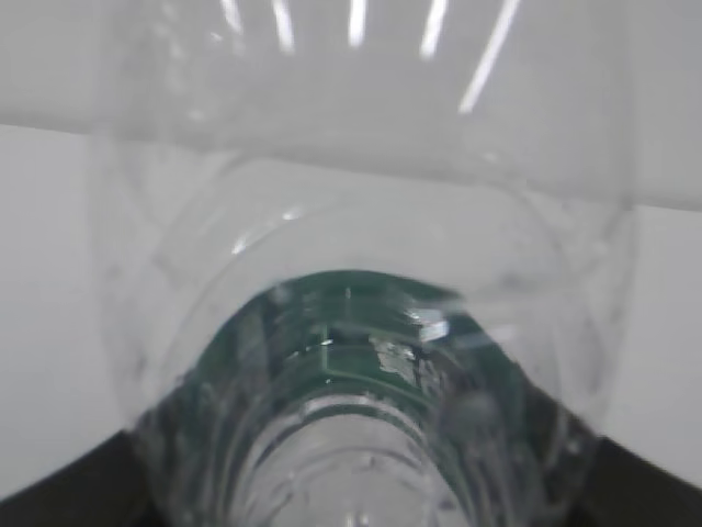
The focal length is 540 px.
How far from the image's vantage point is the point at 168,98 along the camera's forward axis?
15.89 inches

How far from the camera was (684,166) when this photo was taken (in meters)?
0.42

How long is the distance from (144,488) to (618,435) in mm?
244

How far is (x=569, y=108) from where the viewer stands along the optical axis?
39.5 cm

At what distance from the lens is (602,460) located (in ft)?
0.24

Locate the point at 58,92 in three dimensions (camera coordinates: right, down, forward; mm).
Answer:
(-230, -118, 423)

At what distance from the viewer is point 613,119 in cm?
39.7

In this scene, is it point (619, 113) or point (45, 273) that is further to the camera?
point (619, 113)

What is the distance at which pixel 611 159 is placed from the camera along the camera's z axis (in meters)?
0.42

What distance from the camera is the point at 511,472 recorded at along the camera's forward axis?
3.31 inches

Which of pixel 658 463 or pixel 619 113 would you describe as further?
pixel 619 113

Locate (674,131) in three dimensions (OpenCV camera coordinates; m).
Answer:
(0.235, -0.083, 0.399)

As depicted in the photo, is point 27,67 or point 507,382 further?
point 27,67

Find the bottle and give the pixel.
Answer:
[362, 276]

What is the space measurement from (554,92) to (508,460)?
35.5 centimetres

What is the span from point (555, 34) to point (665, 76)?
0.08m

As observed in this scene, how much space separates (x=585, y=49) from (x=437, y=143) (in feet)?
0.39

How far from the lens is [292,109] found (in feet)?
1.33
